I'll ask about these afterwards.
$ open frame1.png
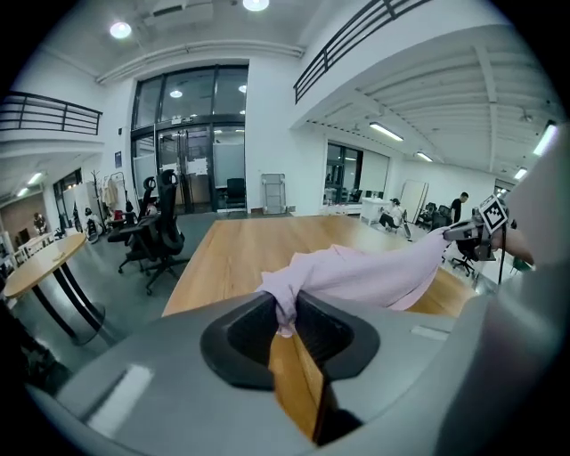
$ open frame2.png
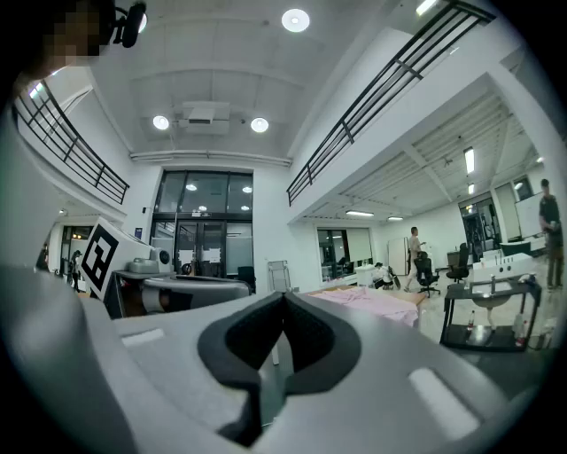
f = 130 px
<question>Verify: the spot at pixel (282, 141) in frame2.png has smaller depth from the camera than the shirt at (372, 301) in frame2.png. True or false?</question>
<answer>false</answer>
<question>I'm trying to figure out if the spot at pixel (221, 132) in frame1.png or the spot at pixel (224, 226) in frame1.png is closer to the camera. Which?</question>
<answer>In the comparison between the spot at pixel (221, 132) in frame1.png and the spot at pixel (224, 226) in frame1.png, the closer to the camera is the spot at pixel (224, 226) in frame1.png.</answer>
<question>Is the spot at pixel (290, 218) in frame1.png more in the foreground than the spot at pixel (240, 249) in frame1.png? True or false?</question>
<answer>false</answer>
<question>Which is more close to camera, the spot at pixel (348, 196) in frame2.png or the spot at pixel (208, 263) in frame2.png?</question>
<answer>Of the spot at pixel (348, 196) in frame2.png and the spot at pixel (208, 263) in frame2.png, the one in front from the camera's view is the spot at pixel (348, 196) in frame2.png.</answer>
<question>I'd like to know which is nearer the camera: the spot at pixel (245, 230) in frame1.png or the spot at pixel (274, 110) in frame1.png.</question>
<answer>Looking at the spot at pixel (245, 230) in frame1.png and the spot at pixel (274, 110) in frame1.png, what sits nearer the lens is the spot at pixel (245, 230) in frame1.png.</answer>
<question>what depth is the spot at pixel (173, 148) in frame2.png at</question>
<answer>Seen from the camera, the spot at pixel (173, 148) in frame2.png lies at a depth of 349.7 cm.</answer>
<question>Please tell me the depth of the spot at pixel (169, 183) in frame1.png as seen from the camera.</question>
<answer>The distance from the camera to the spot at pixel (169, 183) in frame1.png is 100.9 cm.</answer>
